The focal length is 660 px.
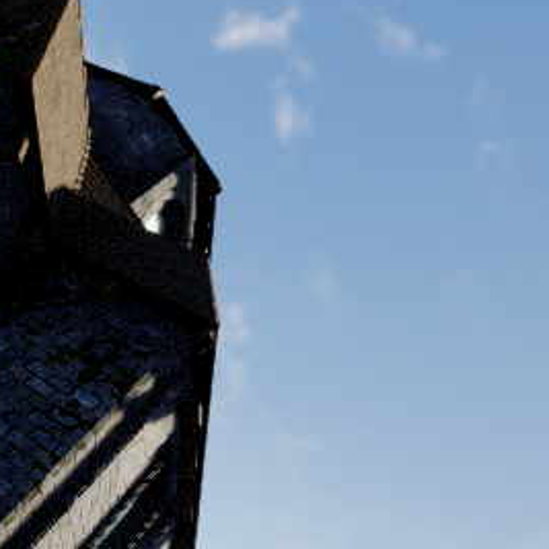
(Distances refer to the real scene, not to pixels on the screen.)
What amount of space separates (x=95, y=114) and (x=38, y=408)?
8208mm

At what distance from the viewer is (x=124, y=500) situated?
9.62 metres

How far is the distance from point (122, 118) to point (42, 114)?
5.90m

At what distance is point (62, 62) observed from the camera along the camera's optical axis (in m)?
9.84

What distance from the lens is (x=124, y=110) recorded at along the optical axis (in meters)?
14.5

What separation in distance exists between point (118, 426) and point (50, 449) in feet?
3.60

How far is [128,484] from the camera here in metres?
9.60

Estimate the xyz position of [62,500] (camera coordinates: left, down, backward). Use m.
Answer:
(2.60, 2.74, -7.62)

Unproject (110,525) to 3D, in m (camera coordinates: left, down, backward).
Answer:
(2.46, 3.68, -9.32)

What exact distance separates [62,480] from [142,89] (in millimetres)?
9893

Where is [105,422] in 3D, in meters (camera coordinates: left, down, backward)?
(2.16, 1.86, -8.01)

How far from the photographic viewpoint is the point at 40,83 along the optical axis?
8.45 metres

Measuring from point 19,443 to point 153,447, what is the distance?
227 centimetres

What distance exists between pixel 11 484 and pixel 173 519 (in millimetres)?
5260

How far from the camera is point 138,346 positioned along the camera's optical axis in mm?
8863

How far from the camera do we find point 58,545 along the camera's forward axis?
25.5ft

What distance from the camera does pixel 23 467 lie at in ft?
23.7

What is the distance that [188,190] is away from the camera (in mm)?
15724
